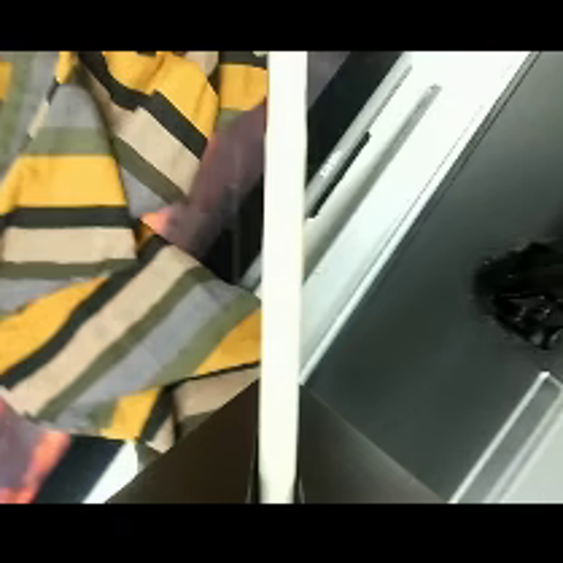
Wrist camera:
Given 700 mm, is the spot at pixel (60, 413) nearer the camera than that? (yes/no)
yes

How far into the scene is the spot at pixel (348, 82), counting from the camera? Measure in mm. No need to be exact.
It's roughly 519 mm from the lens.

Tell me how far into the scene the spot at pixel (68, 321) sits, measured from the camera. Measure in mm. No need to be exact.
Roughly 459 mm.

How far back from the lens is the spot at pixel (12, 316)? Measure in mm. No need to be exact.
It's 467 mm away.

